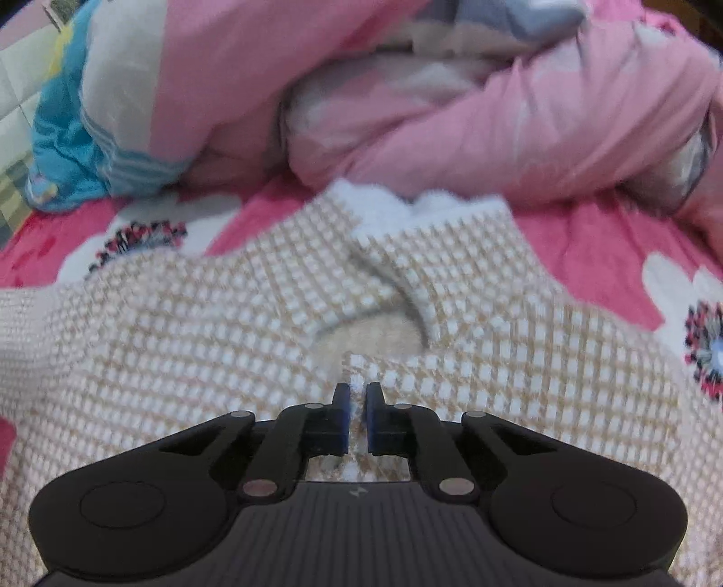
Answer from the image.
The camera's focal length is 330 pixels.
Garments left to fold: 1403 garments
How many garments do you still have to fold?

1403 garments

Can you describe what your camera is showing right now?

My black gripper is over a checked, collared shirt spread out on a pink floral sheet, with bunched-up bedding behind it.

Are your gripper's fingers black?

Yes, they are black.

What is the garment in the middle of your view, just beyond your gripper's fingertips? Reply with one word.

Shirt

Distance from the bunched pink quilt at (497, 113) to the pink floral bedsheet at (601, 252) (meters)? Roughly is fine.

The distance of the pink floral bedsheet at (601, 252) from the bunched pink quilt at (497, 113) is about 0.15 m.

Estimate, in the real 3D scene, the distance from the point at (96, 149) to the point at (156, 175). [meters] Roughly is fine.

distance from the point at (96, 149) to the point at (156, 175) is roughly 0.18 m

